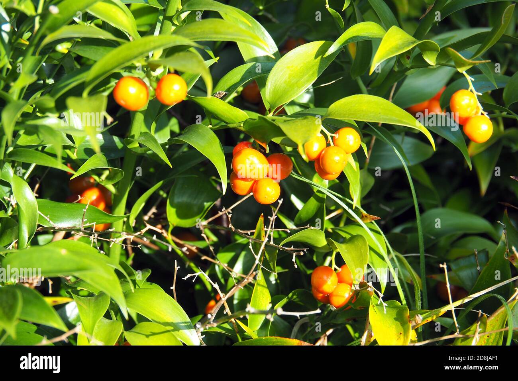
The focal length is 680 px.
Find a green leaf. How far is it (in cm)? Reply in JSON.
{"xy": [131, 55], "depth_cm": 19.3}
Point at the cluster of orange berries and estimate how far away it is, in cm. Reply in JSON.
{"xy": [461, 114], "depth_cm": 24.6}
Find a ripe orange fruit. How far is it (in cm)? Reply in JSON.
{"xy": [131, 93], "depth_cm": 20.4}
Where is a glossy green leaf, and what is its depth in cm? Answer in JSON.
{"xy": [374, 113], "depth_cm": 21.7}
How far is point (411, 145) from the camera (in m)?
0.327
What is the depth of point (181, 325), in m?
0.231
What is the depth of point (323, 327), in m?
0.265
